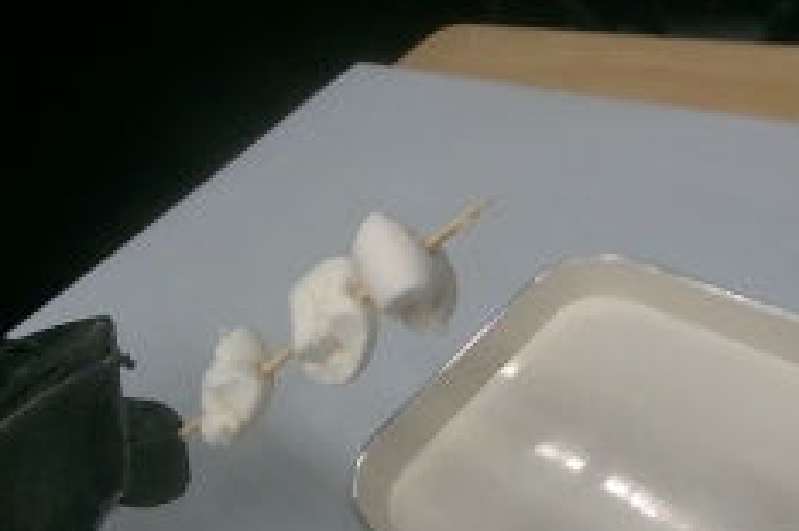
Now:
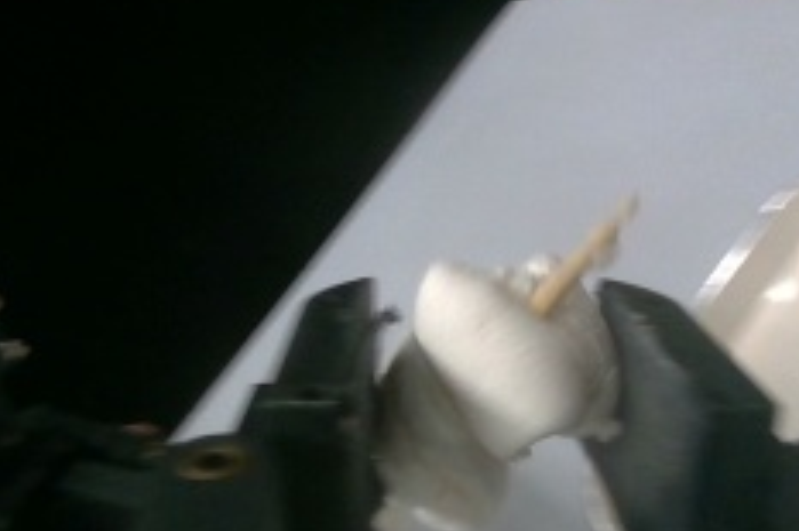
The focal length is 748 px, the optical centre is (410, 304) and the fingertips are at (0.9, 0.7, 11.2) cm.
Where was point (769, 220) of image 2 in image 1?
[526, 292]
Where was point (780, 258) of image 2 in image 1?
[537, 324]
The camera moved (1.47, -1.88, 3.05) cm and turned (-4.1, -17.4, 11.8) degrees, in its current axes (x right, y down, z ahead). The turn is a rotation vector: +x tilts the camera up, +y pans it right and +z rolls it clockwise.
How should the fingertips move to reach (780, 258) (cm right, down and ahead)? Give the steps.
In image 1: (537, 324)
Lens distortion: small
Corrected for the turn = (537, 324) rotated by (4.1, 17.4, -11.8) degrees = (786, 215)
Disparity in y = 215 - 258 = -43 px
Pixels from centre = 215 - 304 = -89 px
Depth = (focal length * move down - pixels from centre * move ahead) / disparity = (748 * (-1.88) - (-89) * 3.05) / (-43) = (-1406.24 - (-271.45)) / (-43) = -1134.79 / (-43) = 26.4 cm
Right of the camera = (x - centre x) * depth / focal length = (780 - 410) * 26.4 / 748 = 13.1 cm
Down from the camera = (y - centre y) * depth / focal length = (258 - 304) * 26.4 / 748 = -1.6 cm
From the fingertips = (right, down, depth) - fingertips = (13.1, -1.6, 26.4) - (0.9, 0.7, 11.2) = (12.2, -2.3, 15.2) cm
Between the fingers? no
